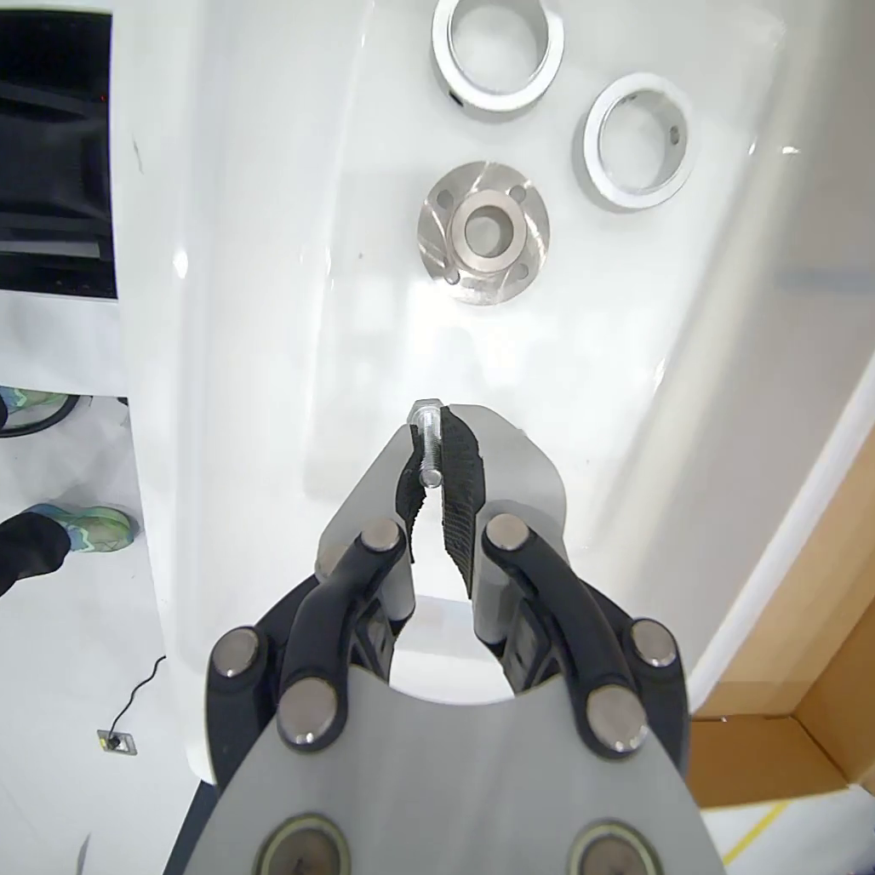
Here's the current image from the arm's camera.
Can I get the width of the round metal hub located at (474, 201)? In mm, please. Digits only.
54

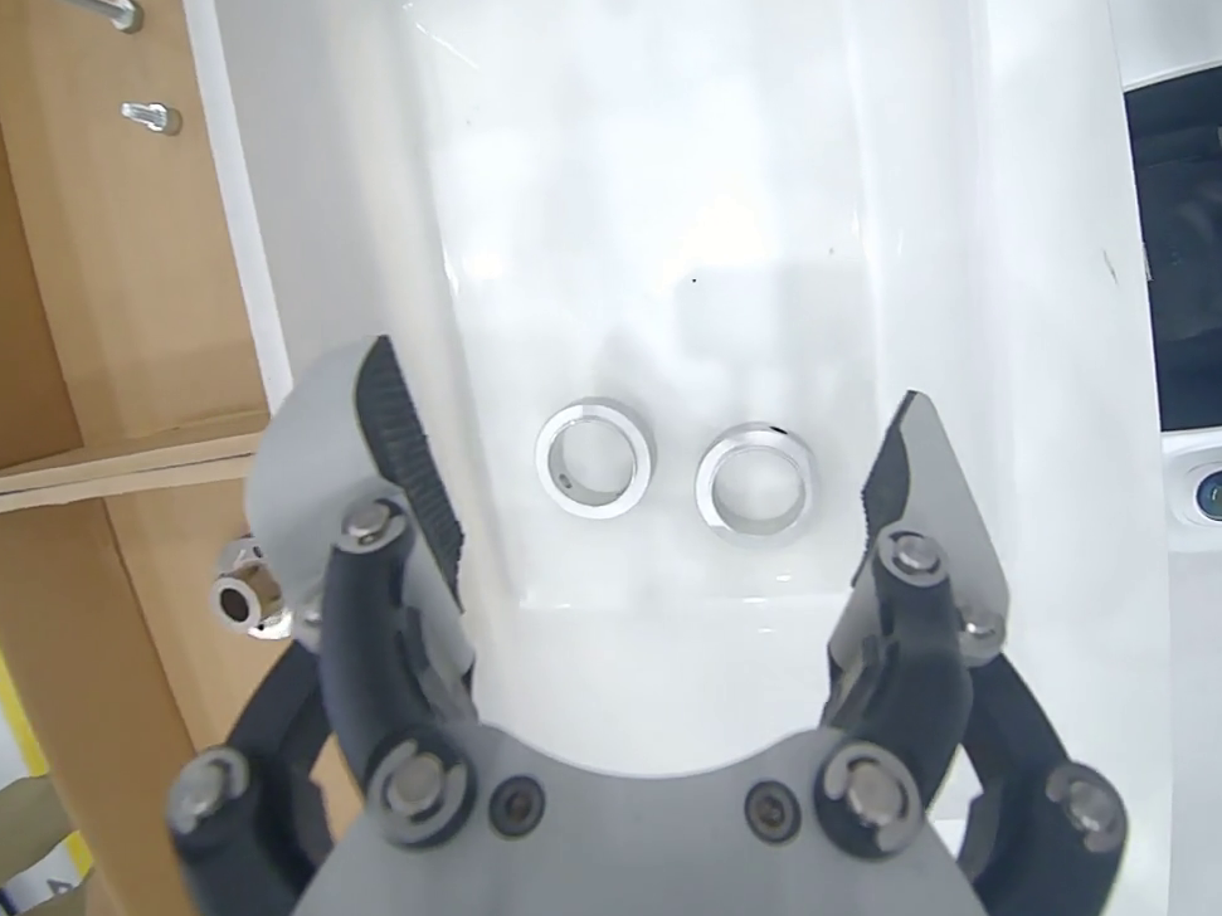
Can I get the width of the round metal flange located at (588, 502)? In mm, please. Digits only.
49

